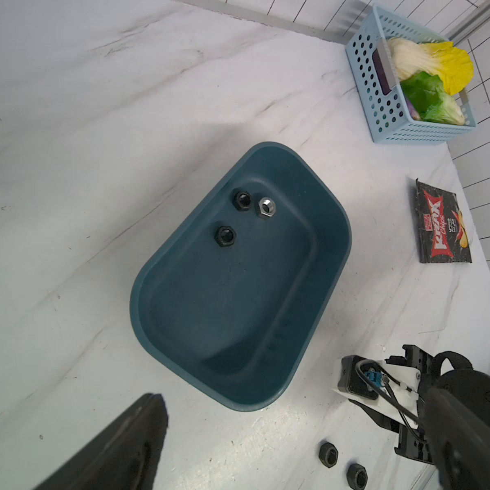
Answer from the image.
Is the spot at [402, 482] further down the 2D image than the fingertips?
Yes.
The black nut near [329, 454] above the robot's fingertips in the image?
No.
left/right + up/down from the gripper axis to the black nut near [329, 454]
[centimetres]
It's 5.2 cm right and 27.9 cm down in the gripper's frame.
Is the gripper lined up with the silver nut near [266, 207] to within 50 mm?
yes
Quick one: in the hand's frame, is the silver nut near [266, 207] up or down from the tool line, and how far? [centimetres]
You'd move 3.0 cm down.
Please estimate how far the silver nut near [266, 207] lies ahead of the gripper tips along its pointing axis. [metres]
I'd say 0.280 m.
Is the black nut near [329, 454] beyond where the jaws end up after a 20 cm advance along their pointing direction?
no
